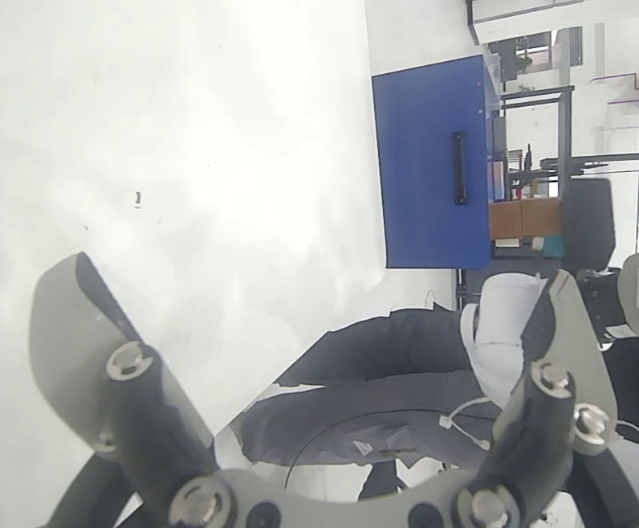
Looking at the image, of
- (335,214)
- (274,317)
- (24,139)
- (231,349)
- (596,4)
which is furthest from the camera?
(596,4)

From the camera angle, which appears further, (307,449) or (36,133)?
(307,449)

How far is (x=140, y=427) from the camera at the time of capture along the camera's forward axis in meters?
0.073

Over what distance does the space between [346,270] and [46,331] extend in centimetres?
51.9

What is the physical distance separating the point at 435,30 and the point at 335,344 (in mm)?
4032

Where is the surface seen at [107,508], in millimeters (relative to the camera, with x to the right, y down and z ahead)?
(-44, 50, 81)

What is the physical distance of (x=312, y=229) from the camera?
1.644 feet

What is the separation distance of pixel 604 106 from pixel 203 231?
309.95 inches

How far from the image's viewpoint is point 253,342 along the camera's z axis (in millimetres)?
395

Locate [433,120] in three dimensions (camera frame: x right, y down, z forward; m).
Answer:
(0.215, -0.271, 0.704)

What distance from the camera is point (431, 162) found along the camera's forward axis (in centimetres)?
72.0

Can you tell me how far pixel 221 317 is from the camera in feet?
1.162

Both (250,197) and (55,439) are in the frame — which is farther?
(250,197)

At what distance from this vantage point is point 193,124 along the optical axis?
1.061 ft

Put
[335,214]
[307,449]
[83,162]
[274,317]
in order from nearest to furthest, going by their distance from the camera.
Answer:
[83,162], [274,317], [335,214], [307,449]

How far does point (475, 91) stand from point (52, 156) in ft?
2.245

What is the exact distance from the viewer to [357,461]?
93.0 cm

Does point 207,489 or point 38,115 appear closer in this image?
point 207,489

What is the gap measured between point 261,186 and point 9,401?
0.271 metres

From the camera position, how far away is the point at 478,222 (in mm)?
735

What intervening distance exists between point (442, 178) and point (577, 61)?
7.139m

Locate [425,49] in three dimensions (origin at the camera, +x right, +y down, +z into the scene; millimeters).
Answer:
(1019, -2066, 3563)

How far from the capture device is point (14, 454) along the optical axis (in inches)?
8.29
